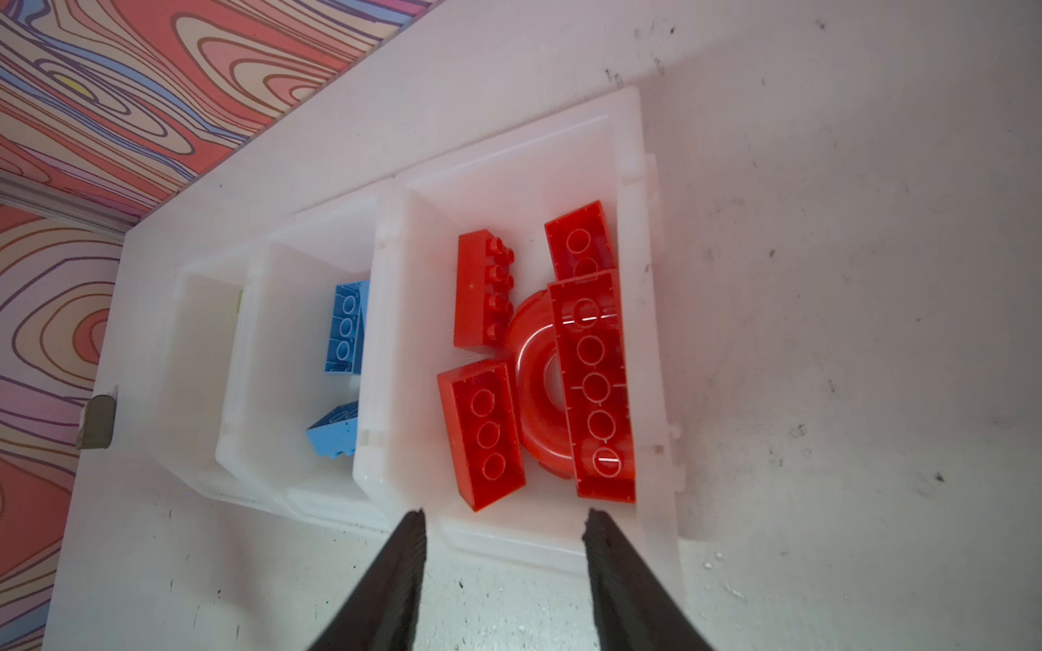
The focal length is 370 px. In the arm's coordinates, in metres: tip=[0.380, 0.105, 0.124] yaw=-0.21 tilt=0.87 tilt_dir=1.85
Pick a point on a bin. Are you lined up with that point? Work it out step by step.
Bin: pixel (643, 170)
Going straight down, the gripper lands at: (590, 487)
Gap right in the image ≈ 0.044 m
Gap up in the image ≈ 0.107 m
Image right, in the arm's axes = (cos(yaw), sin(yaw)) = (cos(-0.21), sin(-0.21)) = (0.978, -0.208)
Image up, in the arm's axes = (-sin(yaw), cos(yaw)) = (0.208, 0.978)
Move = gap right × image right + gap up × image up = 0.044 × (0.978, -0.208) + 0.107 × (0.208, 0.978) = (0.065, 0.095) m
Goal = tip + move = (0.380, 0.105) + (0.065, 0.095) = (0.445, 0.200) m
Distance to move = √(0.065² + 0.095²) = 0.115 m
Lined up (within 0.02 m)? 0.115 ≥ 0.02, so no
